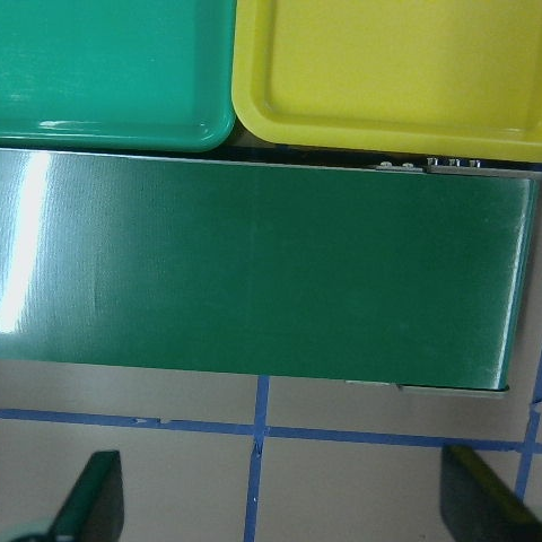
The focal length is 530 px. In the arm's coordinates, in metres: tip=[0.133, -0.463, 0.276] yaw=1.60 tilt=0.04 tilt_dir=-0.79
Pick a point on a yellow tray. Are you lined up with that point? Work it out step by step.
Yellow tray: pixel (456, 78)
Going straight down, the gripper lands at: (265, 311)
Error right in the image ~ 0.149 m
Error up in the image ~ 0.167 m
Image right, in the arm's axes = (cos(yaw), sin(yaw)) = (cos(1.60), sin(1.60)) = (-0.029, 1.000)
Image up, in the arm's axes = (-sin(yaw), cos(yaw)) = (-1.000, -0.029)
Move = error right * image right + error up * image up = 0.149 * (-0.029, 1.000) + 0.167 * (-1.000, -0.029) = (-0.171, 0.144) m
Goal = tip + move = (0.133, -0.463) + (-0.171, 0.144) = (-0.038, -0.319) m
Distance to move = sqrt((-0.171)**2 + 0.144**2) = 0.224 m
Lined up (within 0.02 m)? 0.224 >= 0.02, so no
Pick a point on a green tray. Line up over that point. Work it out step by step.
Green tray: pixel (125, 73)
Going straight down, the gripper lands at: (265, 311)
Error right in the image ~ -0.105 m
Error up in the image ~ 0.177 m
Image right, in the arm's axes = (cos(yaw), sin(yaw)) = (cos(1.60), sin(1.60)) = (-0.029, 1.000)
Image up, in the arm's axes = (-sin(yaw), cos(yaw)) = (-1.000, -0.029)
Move = error right * image right + error up * image up = -0.105 * (-0.029, 1.000) + 0.177 * (-1.000, -0.029) = (-0.174, -0.110) m
Goal = tip + move = (0.133, -0.463) + (-0.174, -0.110) = (-0.041, -0.573) m
Distance to move = sqrt((-0.174)**2 + (-0.110)**2) = 0.206 m
Lined up before the move (within 0.02 m)? 0.206 >= 0.02, so no
